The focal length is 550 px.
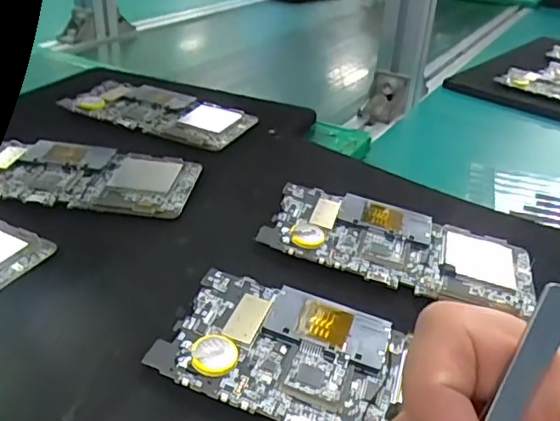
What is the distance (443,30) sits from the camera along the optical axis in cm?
116.9

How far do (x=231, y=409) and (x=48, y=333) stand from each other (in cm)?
8.9

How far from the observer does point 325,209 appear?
1.106ft

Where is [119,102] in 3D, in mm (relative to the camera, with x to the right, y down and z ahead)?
(-132, -89, 451)

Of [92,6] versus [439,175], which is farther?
[92,6]

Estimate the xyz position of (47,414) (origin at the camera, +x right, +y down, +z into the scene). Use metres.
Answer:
(-0.090, 0.079, 0.214)

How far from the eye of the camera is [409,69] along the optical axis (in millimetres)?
591

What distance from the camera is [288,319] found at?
0.26 metres

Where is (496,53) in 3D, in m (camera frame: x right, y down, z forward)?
(0.306, -0.221, 0.774)

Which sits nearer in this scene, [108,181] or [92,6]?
[108,181]

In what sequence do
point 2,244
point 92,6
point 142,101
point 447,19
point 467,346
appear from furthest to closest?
1. point 447,19
2. point 92,6
3. point 142,101
4. point 2,244
5. point 467,346

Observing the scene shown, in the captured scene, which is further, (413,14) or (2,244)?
(413,14)

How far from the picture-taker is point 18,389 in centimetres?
21.9

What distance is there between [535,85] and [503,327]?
21.49 inches

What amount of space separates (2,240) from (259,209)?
14.3 centimetres

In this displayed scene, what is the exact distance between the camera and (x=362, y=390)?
0.778 feet

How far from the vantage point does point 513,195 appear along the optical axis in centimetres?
46.6

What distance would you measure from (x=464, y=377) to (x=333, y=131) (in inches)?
13.96

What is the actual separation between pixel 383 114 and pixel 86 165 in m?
0.30

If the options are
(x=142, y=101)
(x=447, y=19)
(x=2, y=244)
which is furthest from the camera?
(x=447, y=19)

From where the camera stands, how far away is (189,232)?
317 mm

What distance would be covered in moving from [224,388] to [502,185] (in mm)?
341

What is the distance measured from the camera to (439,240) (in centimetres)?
33.6
